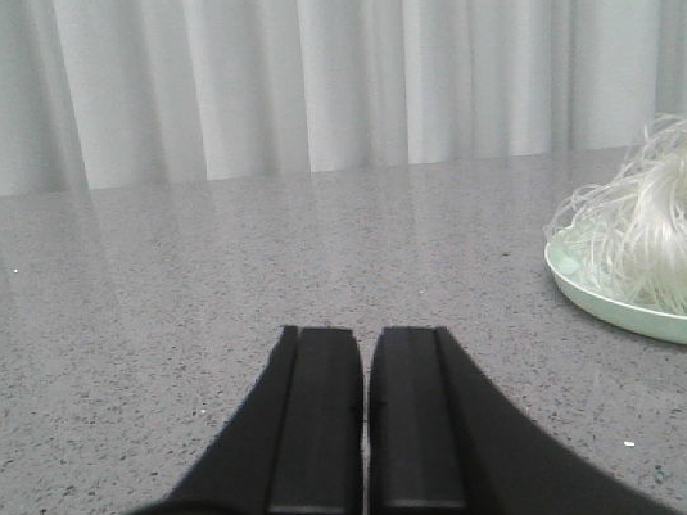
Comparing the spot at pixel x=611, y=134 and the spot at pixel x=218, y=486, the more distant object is the spot at pixel x=611, y=134.
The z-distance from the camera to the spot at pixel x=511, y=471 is 0.072 m.
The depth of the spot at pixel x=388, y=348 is 0.109 m.
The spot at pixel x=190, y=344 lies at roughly 0.385 m from the camera.
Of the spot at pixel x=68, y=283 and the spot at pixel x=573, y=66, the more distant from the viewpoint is the spot at pixel x=573, y=66.
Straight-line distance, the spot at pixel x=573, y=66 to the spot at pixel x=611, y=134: 0.099 m.
